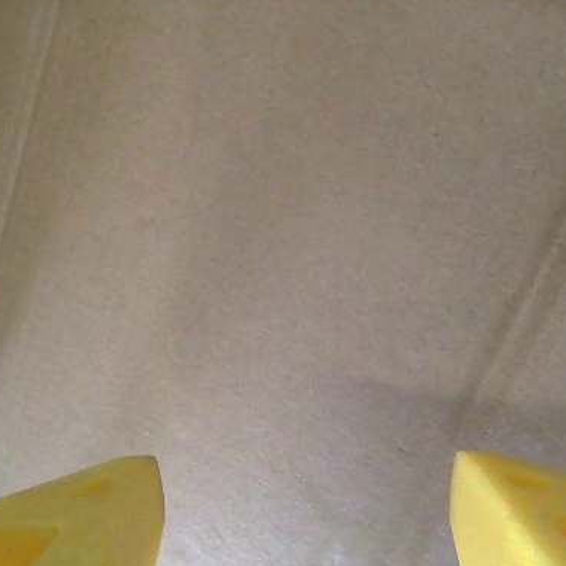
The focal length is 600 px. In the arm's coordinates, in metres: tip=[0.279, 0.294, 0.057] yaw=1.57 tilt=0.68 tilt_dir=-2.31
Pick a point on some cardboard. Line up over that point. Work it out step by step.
Cardboard: at (350, 210)
Spot straight below the gripper: (404, 416)
Error right in the picture ≈ -0.012 m
Error up in the picture ≈ 0.045 m
Picture right, in the arm's axes = (cos(yaw), sin(yaw)) = (cos(1.57), sin(1.57)) = (0.001, 1.000)
Picture up, in the arm's axes = (-sin(yaw), cos(yaw)) = (-1.000, 0.001)
Move = error right · picture right + error up · picture up = -0.012 · (0.001, 1.000) + 0.045 · (-1.000, 0.001) = (-0.045, -0.012) m
Target = tip + move = (0.279, 0.294) + (-0.045, -0.012) = (0.234, 0.282) m
Distance to move = √((-0.045)² + (-0.012)²) = 0.047 m
Lined up before the move (within 0.02 m)? 0.047 ≥ 0.02, so no
